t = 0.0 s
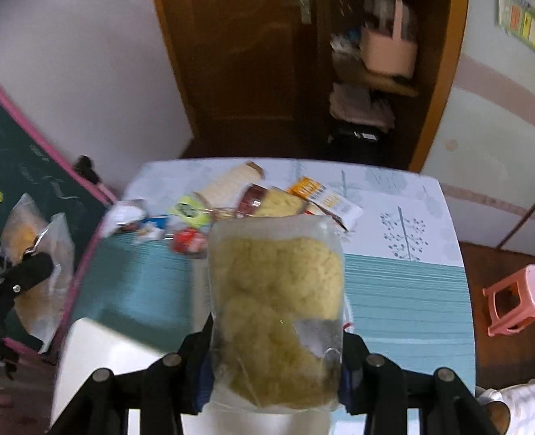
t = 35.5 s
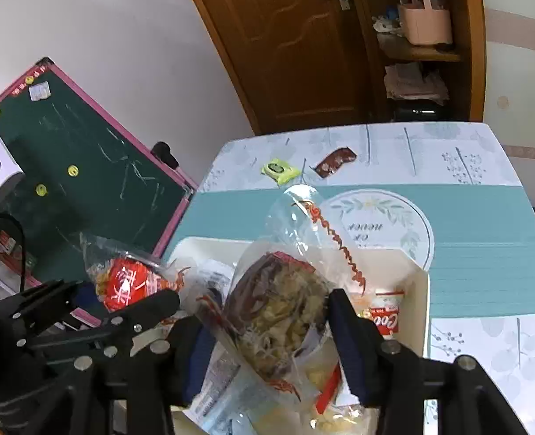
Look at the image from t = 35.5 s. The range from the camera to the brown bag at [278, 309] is 9.6 cm.
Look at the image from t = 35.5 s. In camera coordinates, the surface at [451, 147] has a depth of 41.8 cm.
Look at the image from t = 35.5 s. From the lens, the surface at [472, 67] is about 56.1 cm away.
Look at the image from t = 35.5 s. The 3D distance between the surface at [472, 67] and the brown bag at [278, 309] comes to 93.7 cm.
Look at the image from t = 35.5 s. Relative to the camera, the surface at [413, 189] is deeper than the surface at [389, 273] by 11.5 cm.
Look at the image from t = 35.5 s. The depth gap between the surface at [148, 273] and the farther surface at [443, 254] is 13.9 cm.
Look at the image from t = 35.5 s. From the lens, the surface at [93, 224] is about 59.1 cm away.
